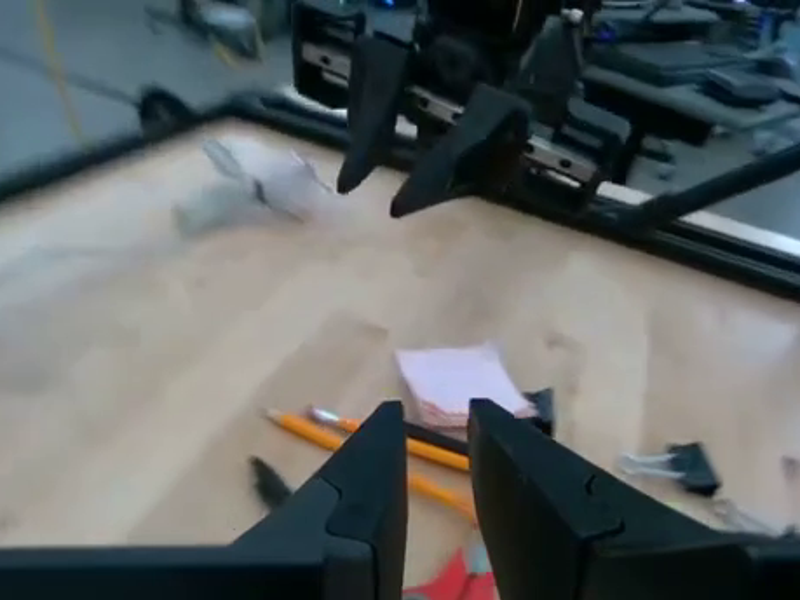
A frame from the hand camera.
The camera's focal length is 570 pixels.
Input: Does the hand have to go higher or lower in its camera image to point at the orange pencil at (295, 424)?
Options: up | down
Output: down
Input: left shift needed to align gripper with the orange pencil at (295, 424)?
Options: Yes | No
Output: Yes
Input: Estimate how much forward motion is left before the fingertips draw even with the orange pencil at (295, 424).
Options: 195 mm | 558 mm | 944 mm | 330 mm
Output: 195 mm
